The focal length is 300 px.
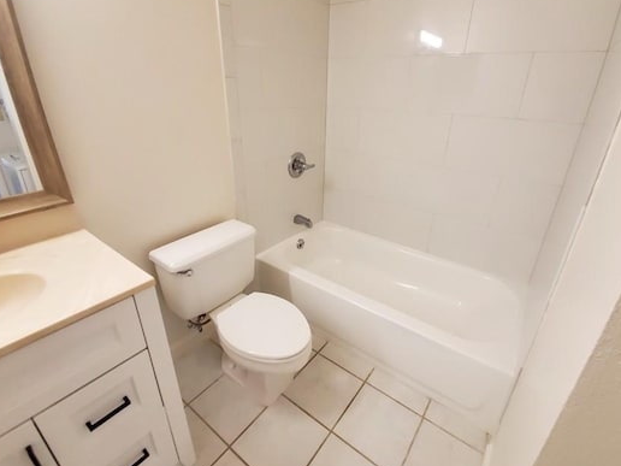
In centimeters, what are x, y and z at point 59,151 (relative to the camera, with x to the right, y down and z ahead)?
(-81, -27, 97)

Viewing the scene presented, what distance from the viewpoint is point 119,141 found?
108 cm

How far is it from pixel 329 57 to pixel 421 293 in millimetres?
1588

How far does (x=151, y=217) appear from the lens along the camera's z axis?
1.27m

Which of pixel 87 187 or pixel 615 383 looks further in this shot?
pixel 87 187

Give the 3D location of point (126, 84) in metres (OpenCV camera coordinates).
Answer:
(-0.65, -0.53, 1.04)

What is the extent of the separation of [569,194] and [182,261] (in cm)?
152

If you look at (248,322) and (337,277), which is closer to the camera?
(248,322)

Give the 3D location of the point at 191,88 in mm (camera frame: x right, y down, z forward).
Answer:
(-490, -605, 1220)

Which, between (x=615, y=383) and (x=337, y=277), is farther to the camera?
(x=337, y=277)

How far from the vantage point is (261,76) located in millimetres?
1447

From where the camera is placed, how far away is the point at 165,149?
122 cm

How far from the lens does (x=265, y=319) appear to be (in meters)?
1.32

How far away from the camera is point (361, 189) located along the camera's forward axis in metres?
2.01

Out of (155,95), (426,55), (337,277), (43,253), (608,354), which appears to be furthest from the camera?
(337,277)

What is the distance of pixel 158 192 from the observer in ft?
4.12

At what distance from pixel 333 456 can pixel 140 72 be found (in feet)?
5.29

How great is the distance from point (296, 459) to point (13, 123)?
4.88 ft

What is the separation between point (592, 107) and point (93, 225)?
1962mm

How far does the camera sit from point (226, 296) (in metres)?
1.43

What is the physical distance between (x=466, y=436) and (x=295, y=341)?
2.68 feet

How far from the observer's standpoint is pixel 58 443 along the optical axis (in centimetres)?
78

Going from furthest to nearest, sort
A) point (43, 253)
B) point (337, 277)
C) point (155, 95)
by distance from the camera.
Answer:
point (337, 277) → point (155, 95) → point (43, 253)
